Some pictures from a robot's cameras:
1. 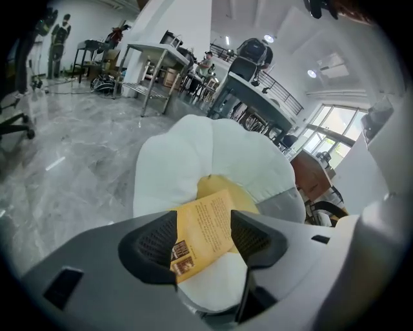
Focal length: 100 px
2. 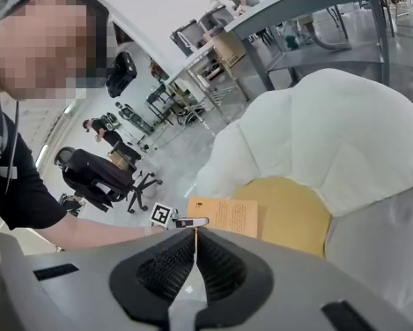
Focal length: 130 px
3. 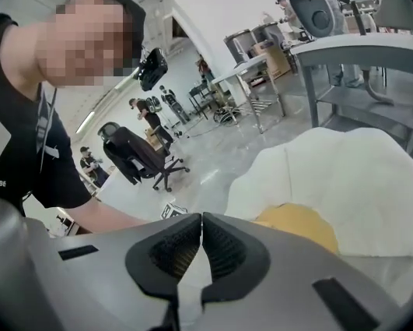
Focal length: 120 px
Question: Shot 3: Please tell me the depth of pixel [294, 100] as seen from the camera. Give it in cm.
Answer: 104.4cm.

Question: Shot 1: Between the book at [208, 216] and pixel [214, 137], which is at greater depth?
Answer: Pixel [214, 137].

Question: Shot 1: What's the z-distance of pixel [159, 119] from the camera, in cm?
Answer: 117.0cm.

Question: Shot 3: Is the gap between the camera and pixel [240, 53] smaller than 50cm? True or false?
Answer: False.

